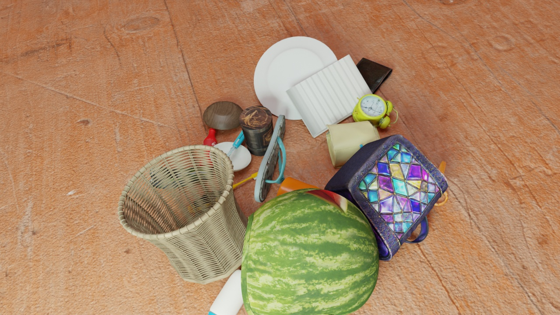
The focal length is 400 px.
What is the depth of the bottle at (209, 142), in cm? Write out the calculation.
Opposite edges: (212, 128), (206, 164)
Actual size across the line of sight ≈ 9.6 cm
Size in the image = √((212 - 206)² + (164 - 128)²) = 36 px
Depth = focal length · actual size / size in the image = 400 · 9.6 / 36 = 106.7 cm
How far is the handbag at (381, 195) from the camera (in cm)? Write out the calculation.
Opposite edges: (357, 150), (425, 237)
Actual size across the line of sight ≈ 23.1 cm
Size in the image = √((425 - 357)² + (237 - 150)²) = 110 px
Depth = focal length · actual size / size in the image = 400 · 23.1 / 110 = 84.0 cm
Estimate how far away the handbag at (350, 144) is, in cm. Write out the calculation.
Opposite edges: (326, 137), (380, 137)
Actual size across the line of sight ≈ 13.3 cm
Size in the image = 380 - 326 = 54 px
Depth = focal length · actual size / size in the image = 400 · 13.3 / 54 = 98.5 cm
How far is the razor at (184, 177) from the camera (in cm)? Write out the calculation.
Opposite edges: (150, 177), (208, 178)
Actual size across the line of sight ≈ 14.2 cm
Size in the image = √((208 - 150)² + (178 - 177)²) = 58 px
Depth = focal length · actual size / size in the image = 400 · 14.2 / 58 = 97.9 cm
